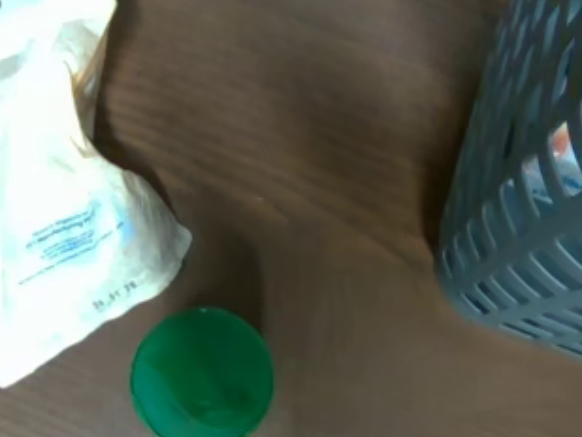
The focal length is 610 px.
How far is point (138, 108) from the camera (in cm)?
39.3
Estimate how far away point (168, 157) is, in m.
0.387
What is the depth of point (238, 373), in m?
0.278
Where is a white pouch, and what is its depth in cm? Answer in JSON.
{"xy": [66, 238], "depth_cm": 32.9}
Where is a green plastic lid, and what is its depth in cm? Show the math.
Position in the image: (202, 362)
Edges: (132, 380), (272, 380)
Apparent size = 272 - 132 = 140 px
True size: about 6.2 cm
Distance from the camera = focal length * true size / apparent size = 610 * 6.2 / 140 = 27.0 cm
